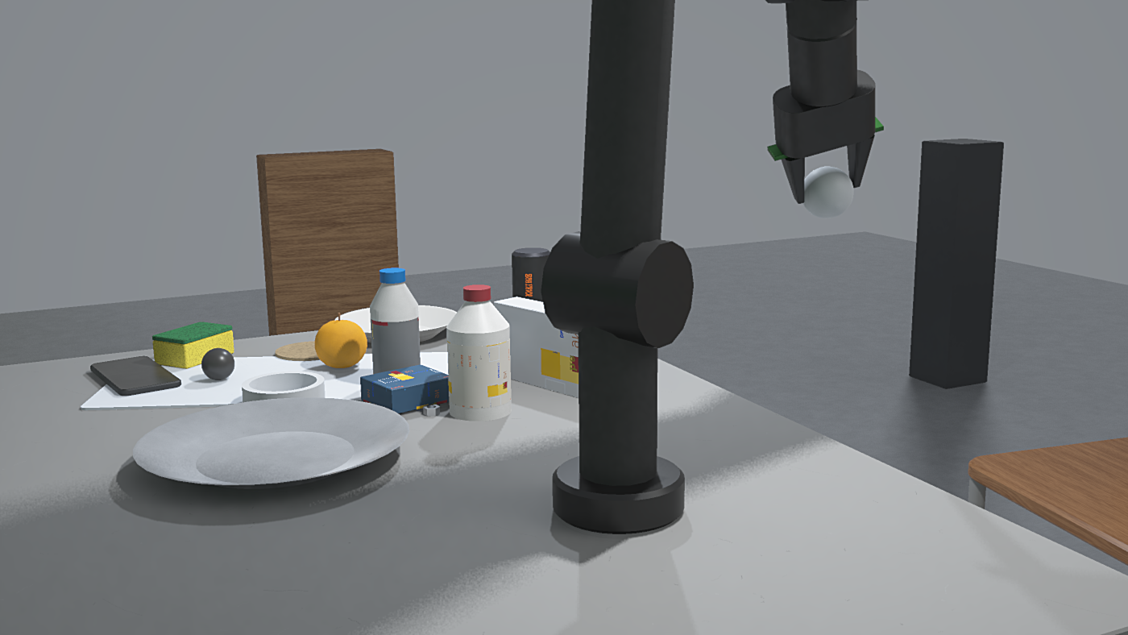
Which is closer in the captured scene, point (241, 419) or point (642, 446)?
point (642, 446)

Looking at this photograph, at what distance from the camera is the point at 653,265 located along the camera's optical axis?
932 mm

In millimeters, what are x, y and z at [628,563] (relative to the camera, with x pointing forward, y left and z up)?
(916, -50, -193)

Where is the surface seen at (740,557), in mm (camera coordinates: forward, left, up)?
(925, -140, -190)

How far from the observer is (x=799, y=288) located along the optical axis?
18.864ft

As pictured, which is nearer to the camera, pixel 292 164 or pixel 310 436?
pixel 310 436

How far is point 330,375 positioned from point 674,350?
10.616 ft

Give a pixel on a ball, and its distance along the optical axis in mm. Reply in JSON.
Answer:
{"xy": [217, 363], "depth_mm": 1414}

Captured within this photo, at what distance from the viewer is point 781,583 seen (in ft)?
2.882

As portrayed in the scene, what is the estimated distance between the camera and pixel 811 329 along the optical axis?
193.39 inches

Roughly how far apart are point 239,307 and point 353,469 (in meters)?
4.547

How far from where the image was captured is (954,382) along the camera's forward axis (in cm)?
403.6

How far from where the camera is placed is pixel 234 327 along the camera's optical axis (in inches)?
199.88

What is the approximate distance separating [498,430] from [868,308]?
14.121 ft

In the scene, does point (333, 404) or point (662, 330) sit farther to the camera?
point (333, 404)

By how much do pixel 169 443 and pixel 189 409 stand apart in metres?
0.166

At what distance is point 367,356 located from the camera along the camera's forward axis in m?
1.538

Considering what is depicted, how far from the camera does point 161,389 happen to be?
1.394m
